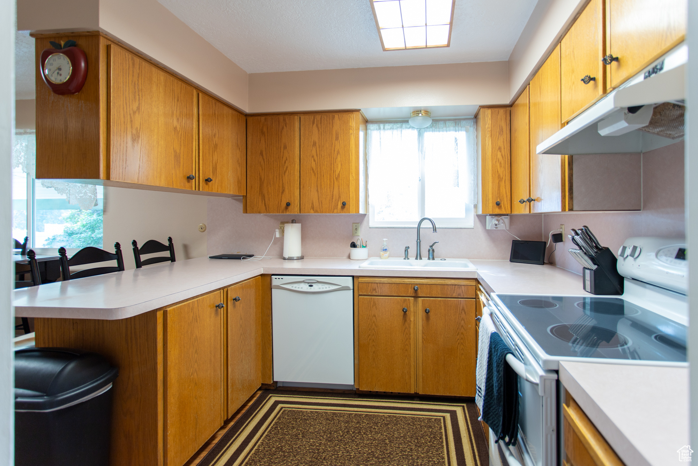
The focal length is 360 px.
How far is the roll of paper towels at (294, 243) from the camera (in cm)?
286.1
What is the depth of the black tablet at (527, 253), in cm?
262.7
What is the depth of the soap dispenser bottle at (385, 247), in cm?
291.0
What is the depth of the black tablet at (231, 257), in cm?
293.2
